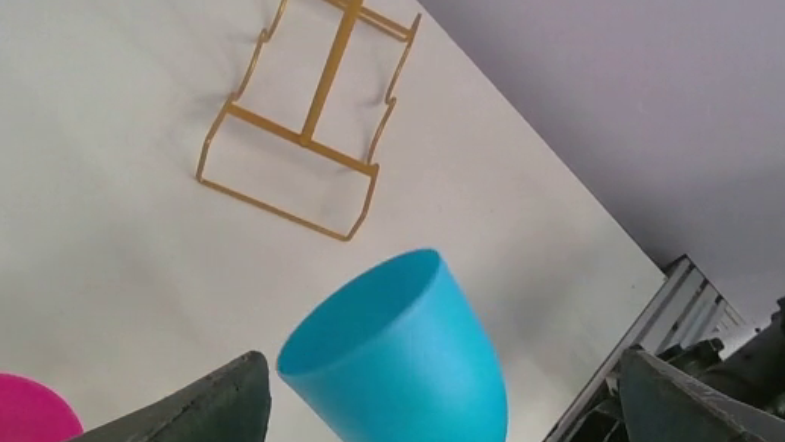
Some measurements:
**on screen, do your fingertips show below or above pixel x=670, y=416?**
above

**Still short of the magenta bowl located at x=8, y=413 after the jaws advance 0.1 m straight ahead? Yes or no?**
no

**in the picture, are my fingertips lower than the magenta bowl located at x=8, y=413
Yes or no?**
no

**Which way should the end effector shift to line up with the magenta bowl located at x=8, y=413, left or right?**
left

